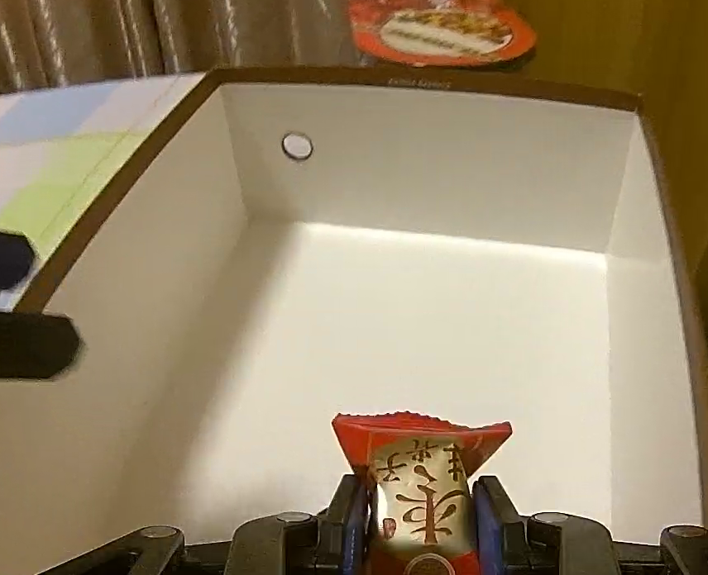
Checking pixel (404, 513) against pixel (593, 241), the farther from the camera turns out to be pixel (593, 241).
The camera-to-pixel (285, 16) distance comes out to 1423 mm.
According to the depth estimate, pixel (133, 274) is 284 mm from the camera.
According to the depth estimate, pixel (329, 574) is 89 mm from the camera.
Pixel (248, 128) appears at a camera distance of 360 mm.
